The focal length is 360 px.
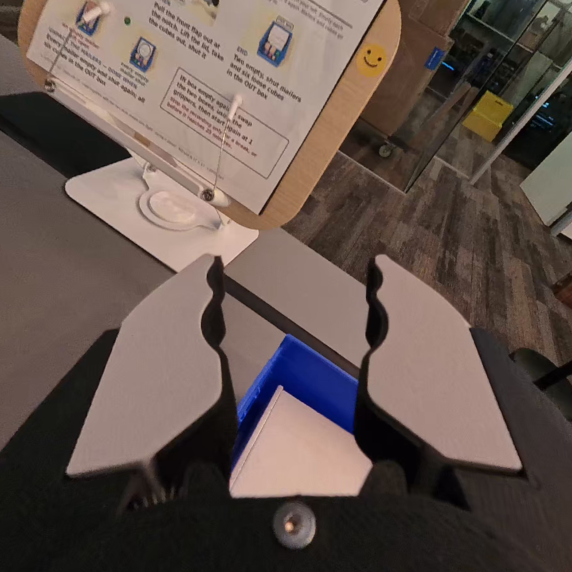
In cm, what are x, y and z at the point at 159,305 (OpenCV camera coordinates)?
(-3.5, 0.5, 10.2)

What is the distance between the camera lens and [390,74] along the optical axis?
2560 millimetres

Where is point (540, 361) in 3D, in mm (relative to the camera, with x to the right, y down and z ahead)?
(1303, 378, 1773)

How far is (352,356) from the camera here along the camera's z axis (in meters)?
0.469

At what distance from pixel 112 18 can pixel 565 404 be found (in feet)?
6.895

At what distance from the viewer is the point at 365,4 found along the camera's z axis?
0.274 meters

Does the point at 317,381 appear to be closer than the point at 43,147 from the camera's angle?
Yes

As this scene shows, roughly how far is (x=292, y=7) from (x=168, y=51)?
121mm

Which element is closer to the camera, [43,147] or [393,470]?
[393,470]

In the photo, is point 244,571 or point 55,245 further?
point 55,245

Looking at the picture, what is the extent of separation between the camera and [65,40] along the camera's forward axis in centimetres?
34.6

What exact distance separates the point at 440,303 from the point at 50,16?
0.450 metres

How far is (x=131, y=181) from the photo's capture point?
514mm

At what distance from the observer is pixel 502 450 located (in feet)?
0.206

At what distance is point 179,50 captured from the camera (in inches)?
12.80

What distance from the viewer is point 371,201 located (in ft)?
7.868

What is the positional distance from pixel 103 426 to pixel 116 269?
0.384 meters

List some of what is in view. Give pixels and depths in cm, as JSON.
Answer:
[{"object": "wood-pattern floor", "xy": [427, 242], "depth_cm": 231.5}, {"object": "wooden board", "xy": [358, 95], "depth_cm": 29.7}, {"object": "white mailer box", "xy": [298, 449], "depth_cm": 30.3}]
